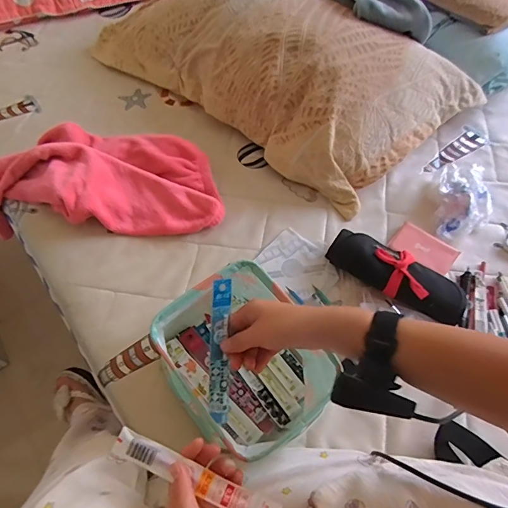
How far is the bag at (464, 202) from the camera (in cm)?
70.7
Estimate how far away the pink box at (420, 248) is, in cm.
67.0
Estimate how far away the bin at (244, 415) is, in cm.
52.0
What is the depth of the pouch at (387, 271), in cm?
62.5
